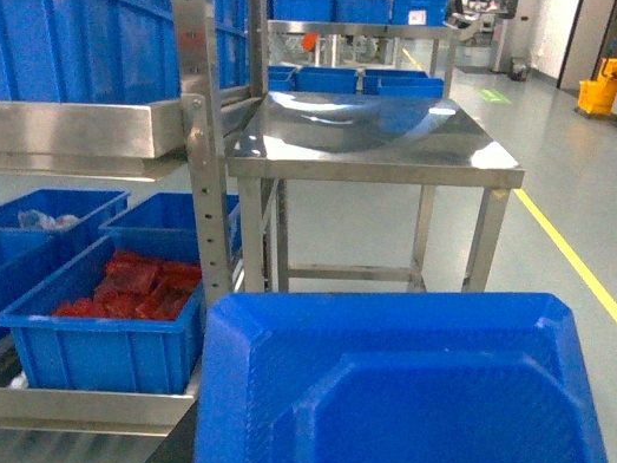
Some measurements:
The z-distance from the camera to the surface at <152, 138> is 673mm.
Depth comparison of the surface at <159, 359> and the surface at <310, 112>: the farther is the surface at <310, 112>.
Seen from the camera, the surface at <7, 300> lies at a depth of 1128mm.
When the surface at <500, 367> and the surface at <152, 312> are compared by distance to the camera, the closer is the surface at <500, 367>.
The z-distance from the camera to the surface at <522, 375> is 64mm.
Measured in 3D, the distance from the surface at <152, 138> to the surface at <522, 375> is 672mm.
